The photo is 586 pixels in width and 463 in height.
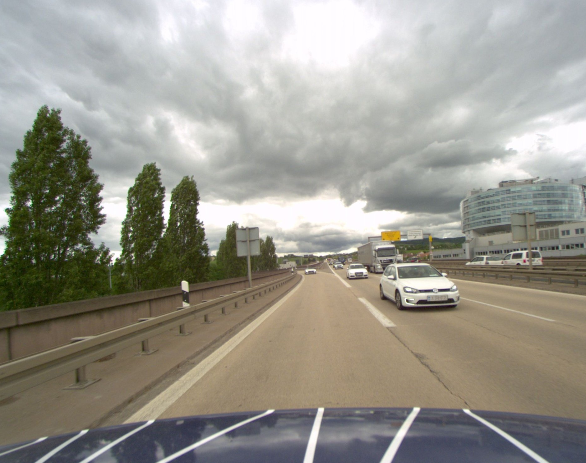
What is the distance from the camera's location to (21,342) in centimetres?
420

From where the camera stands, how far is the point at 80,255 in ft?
59.4

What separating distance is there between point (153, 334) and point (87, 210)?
17.4m

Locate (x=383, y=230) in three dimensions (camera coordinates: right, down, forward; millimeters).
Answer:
(22202, -73, 67198)

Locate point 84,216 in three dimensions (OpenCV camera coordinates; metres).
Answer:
(-12.41, -0.71, 18.82)

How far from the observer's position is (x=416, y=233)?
217 ft

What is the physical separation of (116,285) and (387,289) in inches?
961

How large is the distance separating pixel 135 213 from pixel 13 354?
26.3 metres

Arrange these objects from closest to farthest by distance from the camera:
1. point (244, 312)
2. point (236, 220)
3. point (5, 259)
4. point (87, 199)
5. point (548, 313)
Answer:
point (548, 313)
point (244, 312)
point (5, 259)
point (87, 199)
point (236, 220)

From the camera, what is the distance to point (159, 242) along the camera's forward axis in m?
27.9

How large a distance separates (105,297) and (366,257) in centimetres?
3045

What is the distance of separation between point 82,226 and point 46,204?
74.5 inches

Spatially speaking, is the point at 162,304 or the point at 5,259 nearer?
the point at 162,304

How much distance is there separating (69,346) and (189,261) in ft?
106

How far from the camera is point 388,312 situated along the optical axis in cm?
842

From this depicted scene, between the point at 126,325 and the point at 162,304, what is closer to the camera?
the point at 126,325

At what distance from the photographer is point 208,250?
39.0 metres

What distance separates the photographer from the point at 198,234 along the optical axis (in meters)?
37.1

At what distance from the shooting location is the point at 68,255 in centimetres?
1790

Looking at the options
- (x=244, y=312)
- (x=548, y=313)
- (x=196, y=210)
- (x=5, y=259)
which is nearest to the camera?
(x=548, y=313)

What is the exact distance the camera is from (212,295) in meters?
10.8

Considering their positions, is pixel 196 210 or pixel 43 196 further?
pixel 196 210

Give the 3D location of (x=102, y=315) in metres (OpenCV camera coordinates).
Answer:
(-3.46, 1.59, 5.46)
